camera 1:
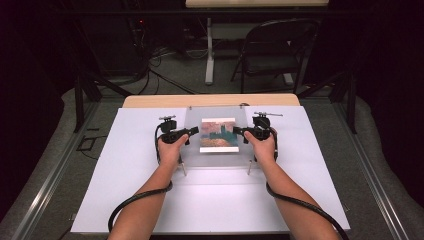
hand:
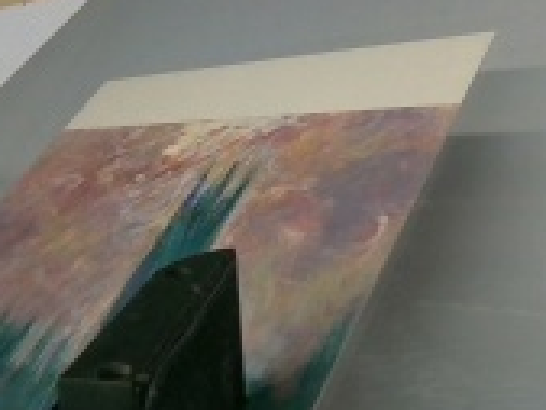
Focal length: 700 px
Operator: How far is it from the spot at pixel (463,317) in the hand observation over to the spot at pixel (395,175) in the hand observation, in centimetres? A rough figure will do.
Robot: Roughly 3cm
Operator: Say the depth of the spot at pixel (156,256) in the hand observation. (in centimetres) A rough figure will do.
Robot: Roughly 14cm
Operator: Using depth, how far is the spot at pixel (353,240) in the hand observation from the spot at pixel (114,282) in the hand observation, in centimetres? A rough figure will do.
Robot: Roughly 5cm
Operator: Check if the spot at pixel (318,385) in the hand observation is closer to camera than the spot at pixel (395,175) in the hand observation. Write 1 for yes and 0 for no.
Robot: 1
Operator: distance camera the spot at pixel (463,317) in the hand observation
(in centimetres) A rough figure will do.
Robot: Roughly 10cm
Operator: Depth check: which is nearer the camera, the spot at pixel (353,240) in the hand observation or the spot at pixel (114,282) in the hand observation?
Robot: The spot at pixel (353,240) in the hand observation
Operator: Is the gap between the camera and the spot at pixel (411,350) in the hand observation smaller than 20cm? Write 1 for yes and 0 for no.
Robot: 1
